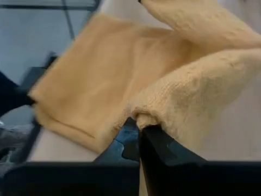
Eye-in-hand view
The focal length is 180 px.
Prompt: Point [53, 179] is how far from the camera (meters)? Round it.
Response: 0.03 metres

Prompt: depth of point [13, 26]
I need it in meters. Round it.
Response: 1.62 metres

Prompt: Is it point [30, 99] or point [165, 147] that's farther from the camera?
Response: point [30, 99]

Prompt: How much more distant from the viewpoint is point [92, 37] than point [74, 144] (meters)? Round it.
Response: 0.06 metres

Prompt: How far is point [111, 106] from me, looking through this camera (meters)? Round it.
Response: 0.23 metres

